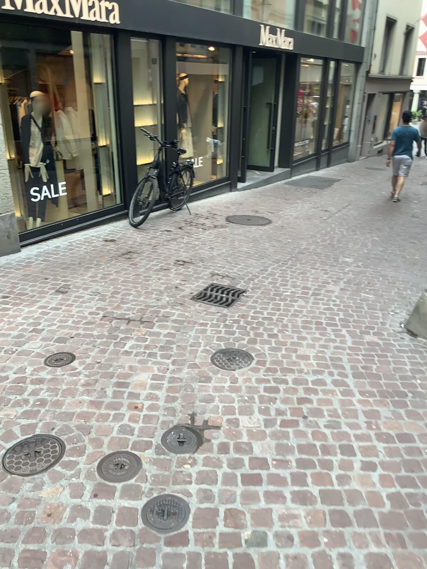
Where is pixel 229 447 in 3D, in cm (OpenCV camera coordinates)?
(8, 85, 238)

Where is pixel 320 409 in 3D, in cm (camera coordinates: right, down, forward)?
(61, 74, 267)

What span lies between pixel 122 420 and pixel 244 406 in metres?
0.69

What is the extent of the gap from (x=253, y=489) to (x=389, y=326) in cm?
207

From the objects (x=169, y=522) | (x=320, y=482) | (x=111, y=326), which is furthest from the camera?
(x=111, y=326)

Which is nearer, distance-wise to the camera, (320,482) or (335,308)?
(320,482)

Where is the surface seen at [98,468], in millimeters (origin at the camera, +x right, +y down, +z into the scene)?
(-538, 895, 2219)

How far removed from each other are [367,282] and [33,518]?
3646mm

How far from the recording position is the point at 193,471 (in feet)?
7.28

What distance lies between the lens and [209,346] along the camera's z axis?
3.40 m

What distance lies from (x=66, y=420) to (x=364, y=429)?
5.23 feet

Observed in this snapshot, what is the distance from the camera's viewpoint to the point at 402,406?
2.69m

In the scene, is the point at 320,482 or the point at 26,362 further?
the point at 26,362

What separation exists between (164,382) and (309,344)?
44.3 inches

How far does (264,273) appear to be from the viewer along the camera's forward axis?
4.93 metres

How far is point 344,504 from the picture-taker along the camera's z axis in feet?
6.65

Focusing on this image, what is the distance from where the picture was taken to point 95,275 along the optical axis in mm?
4730

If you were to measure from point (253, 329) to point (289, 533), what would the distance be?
1.90m

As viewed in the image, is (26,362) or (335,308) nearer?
(26,362)

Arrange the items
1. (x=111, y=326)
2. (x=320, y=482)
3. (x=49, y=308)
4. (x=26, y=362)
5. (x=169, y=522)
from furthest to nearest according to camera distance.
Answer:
1. (x=49, y=308)
2. (x=111, y=326)
3. (x=26, y=362)
4. (x=320, y=482)
5. (x=169, y=522)

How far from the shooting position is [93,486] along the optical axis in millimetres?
2115

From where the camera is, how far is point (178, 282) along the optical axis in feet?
15.2

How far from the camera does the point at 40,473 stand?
2.19 metres
